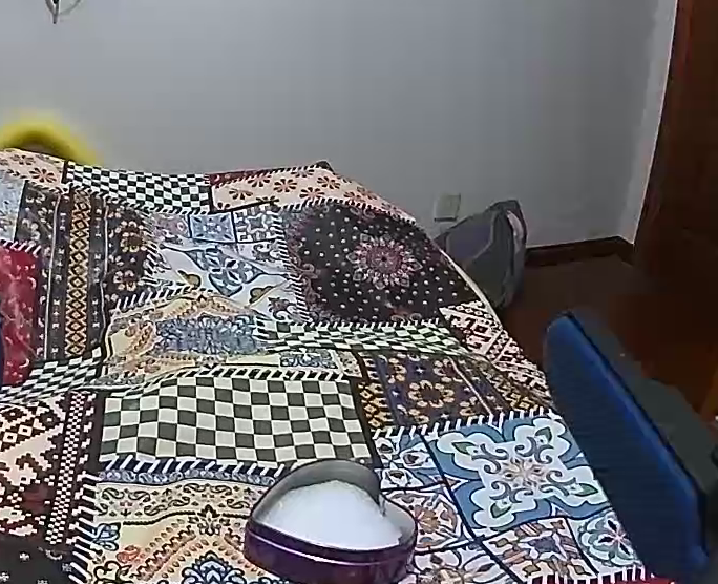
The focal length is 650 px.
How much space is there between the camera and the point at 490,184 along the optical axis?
2.064 meters

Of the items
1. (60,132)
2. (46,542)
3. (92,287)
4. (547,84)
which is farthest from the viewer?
(547,84)

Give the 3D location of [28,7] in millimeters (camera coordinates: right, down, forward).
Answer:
(-790, -653, 1284)

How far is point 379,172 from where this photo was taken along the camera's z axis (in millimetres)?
1880

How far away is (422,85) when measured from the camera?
1.795 meters

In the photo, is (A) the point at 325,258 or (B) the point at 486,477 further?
(A) the point at 325,258

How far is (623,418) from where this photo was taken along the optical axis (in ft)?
0.303

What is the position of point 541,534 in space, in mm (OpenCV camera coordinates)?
(123, 167, 402)

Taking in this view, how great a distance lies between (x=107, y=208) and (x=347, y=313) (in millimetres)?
373

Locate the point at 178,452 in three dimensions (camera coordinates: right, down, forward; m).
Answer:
(-0.128, 0.123, 0.458)

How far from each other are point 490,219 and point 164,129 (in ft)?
3.170

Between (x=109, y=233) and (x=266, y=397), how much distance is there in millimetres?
408

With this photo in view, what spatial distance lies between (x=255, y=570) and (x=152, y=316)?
0.404 m

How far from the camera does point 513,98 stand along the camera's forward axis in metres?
1.943

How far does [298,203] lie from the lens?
999mm

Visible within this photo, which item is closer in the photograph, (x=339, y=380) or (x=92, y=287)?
(x=339, y=380)

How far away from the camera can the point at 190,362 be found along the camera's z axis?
55.3 centimetres

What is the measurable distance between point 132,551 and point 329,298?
1.767ft

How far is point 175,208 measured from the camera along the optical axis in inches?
38.22

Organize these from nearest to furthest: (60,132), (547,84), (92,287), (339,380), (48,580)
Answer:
(48,580) → (339,380) → (92,287) → (60,132) → (547,84)

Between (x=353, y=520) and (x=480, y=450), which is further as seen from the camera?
(x=480, y=450)

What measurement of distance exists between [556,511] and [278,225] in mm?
654

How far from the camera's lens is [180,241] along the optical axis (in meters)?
0.893
